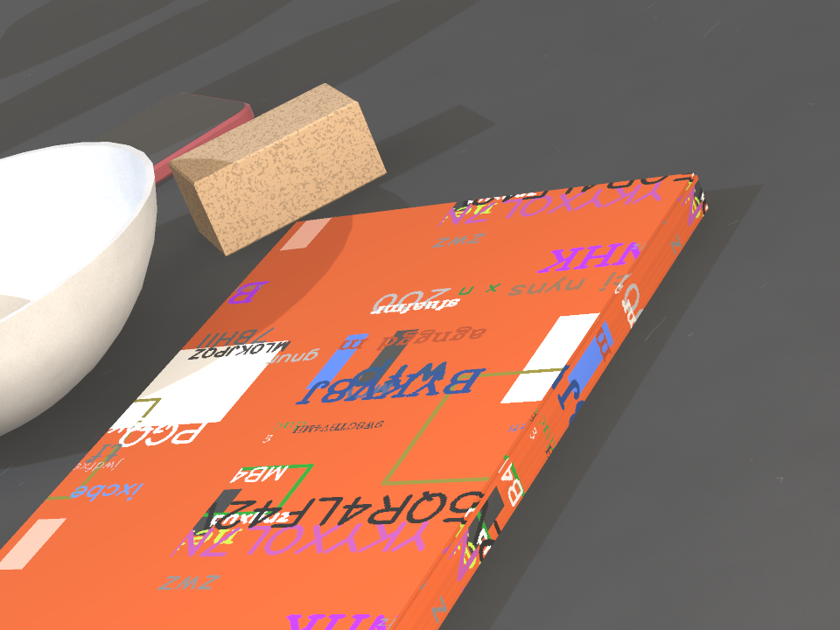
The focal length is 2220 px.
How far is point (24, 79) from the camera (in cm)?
122.1
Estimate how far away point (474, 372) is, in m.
0.697
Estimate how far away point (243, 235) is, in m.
0.892
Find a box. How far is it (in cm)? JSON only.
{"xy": [277, 168], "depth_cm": 88.9}
